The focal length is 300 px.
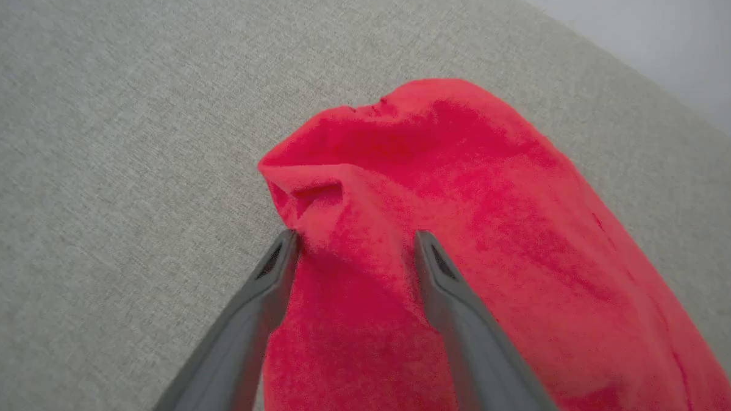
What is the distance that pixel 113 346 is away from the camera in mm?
121

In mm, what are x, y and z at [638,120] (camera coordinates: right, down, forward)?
(194, -61, 211)

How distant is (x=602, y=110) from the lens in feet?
0.676

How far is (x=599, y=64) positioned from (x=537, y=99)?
0.082 meters

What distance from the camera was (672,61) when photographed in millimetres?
304

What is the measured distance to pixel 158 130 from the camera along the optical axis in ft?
0.474

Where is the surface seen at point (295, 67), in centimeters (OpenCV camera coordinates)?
(-4.0, -7.8, 16.7)

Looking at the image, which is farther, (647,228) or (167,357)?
(647,228)

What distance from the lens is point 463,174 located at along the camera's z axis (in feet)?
0.504

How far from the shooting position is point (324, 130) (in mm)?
132

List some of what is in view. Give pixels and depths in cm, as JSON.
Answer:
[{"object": "garment", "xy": [455, 182], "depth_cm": 15.3}]

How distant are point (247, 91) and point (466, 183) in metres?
0.125

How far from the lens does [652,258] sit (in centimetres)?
17.4

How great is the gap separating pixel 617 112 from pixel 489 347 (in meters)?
0.227

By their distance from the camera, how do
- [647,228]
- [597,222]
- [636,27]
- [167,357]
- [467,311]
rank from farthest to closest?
[636,27] > [647,228] > [597,222] > [167,357] > [467,311]

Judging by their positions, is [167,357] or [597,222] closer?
[167,357]

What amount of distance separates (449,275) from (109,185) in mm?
155

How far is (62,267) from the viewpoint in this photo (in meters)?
0.126
